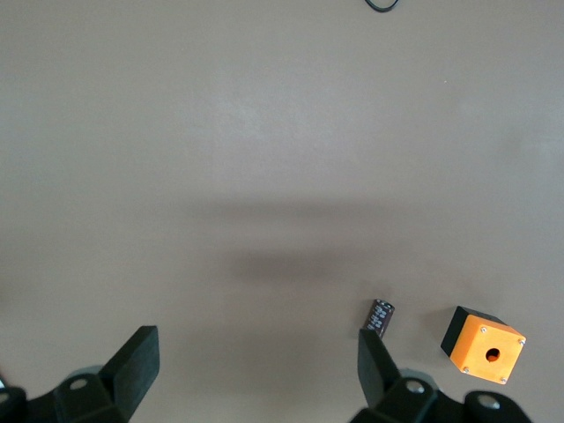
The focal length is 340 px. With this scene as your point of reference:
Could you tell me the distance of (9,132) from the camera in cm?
48.4

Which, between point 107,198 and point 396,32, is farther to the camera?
point 107,198

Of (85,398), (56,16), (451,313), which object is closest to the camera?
(85,398)

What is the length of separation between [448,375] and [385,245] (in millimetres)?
249

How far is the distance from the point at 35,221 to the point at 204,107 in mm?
307

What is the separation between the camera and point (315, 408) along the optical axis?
1.839 feet

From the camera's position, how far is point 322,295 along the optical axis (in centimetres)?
52.8

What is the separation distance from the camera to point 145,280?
52.2cm

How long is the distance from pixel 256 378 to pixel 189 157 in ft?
1.198

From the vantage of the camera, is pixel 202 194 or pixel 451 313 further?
pixel 451 313

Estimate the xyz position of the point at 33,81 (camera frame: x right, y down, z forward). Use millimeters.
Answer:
(-351, -184, 474)

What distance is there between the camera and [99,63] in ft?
1.543

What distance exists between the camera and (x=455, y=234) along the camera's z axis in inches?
20.22

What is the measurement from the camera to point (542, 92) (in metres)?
0.481

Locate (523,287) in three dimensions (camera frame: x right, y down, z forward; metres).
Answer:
(0.374, 0.117, 0.528)

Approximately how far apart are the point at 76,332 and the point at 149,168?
290mm

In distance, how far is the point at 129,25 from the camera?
46.2 cm

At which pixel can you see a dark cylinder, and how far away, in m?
(382,316), 0.509 m
